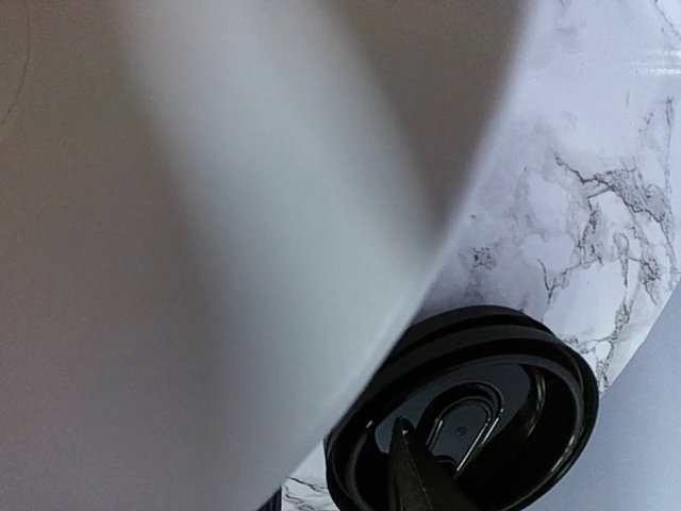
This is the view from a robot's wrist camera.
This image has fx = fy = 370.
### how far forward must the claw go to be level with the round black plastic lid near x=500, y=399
14 millimetres

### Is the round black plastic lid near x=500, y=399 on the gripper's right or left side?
right

